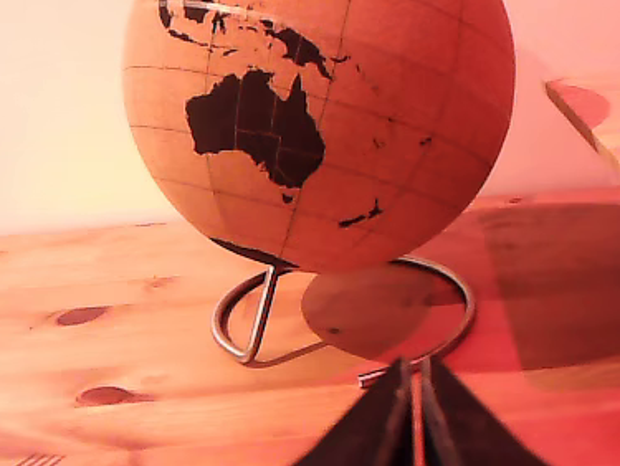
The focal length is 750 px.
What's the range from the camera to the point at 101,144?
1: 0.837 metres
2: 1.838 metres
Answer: 1
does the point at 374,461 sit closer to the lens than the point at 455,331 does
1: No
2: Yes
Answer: 2
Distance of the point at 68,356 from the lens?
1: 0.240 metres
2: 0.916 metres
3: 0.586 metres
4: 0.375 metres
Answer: 3
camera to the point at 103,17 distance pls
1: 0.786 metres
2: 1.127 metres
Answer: 1
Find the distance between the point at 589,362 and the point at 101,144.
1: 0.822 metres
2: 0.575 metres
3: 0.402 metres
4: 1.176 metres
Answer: 2
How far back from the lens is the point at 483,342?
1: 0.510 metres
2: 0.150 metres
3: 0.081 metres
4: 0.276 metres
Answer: 1
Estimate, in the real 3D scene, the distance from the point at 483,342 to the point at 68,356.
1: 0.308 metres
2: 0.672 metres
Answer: 1
